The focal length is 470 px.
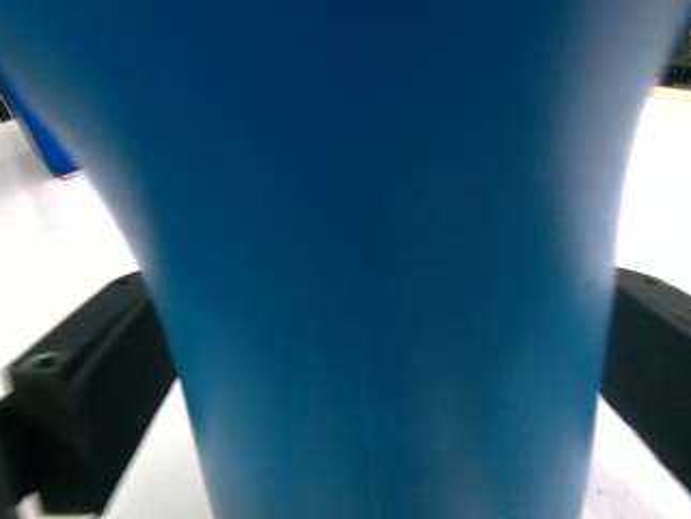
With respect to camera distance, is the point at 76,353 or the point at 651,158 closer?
the point at 76,353

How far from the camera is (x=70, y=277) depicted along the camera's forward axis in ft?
0.791

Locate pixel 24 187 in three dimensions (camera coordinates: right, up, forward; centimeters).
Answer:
(-24.0, 5.4, 34.2)

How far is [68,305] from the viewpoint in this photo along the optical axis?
0.221 meters

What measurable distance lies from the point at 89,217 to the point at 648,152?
346mm

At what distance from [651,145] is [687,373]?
0.273 metres

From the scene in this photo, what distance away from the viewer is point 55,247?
0.875 feet

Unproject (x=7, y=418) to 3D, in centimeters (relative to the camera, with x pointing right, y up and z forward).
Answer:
(-4.1, -1.9, 5.6)

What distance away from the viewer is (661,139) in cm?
29.4

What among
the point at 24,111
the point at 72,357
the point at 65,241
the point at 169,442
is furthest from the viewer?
the point at 24,111

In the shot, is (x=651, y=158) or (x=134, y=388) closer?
(x=134, y=388)

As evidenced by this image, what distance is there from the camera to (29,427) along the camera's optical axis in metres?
0.056

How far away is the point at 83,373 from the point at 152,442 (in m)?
0.117

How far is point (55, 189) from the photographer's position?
1.095ft

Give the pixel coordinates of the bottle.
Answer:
(385, 249)

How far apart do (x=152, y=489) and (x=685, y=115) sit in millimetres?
377

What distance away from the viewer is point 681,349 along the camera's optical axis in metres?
0.069

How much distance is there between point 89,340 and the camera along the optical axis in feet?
0.199
